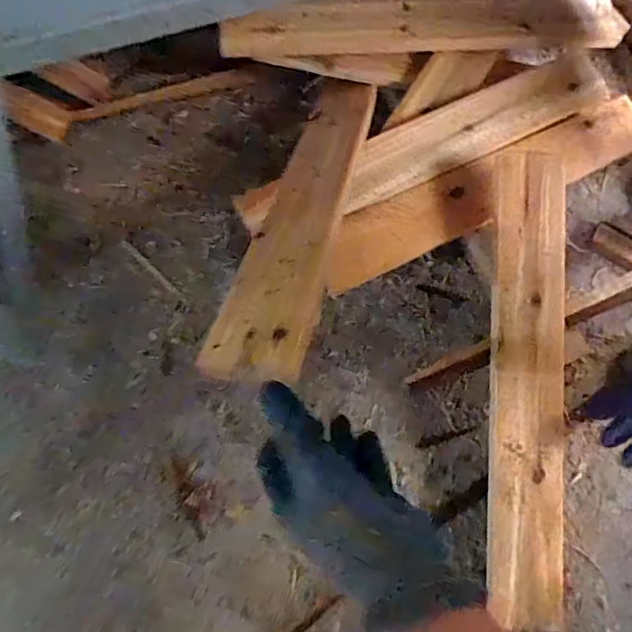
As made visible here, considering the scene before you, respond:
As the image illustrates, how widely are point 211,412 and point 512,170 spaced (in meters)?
0.42

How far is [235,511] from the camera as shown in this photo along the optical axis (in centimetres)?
55.7

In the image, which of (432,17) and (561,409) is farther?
(432,17)

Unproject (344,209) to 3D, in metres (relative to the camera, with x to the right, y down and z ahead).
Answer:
(0.031, -0.115, 0.553)

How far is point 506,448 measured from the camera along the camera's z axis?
0.53 metres

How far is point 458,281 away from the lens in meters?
0.64

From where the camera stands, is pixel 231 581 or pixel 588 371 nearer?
pixel 231 581

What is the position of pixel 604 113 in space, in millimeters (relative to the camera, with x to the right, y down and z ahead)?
(374, -263, 666)

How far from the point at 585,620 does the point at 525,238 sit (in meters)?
0.40

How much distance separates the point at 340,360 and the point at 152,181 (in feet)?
1.10

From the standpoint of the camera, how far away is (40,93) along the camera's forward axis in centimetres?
63.1

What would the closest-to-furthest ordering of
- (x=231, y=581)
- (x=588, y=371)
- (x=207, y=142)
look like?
(x=231, y=581) → (x=588, y=371) → (x=207, y=142)

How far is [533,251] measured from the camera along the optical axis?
1.764 feet

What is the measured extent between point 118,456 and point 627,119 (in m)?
0.76

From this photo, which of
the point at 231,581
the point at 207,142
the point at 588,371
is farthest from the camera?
the point at 207,142

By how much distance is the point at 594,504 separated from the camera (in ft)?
1.86

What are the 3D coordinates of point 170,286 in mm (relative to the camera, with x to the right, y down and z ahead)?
(-177, -36, 626)

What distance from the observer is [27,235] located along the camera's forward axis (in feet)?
2.02

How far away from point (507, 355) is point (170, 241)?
42.0cm

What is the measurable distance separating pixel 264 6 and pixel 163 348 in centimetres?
40.2

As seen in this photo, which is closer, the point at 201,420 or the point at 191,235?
the point at 201,420

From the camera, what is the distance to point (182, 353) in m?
0.60

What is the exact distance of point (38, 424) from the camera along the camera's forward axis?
57.7cm
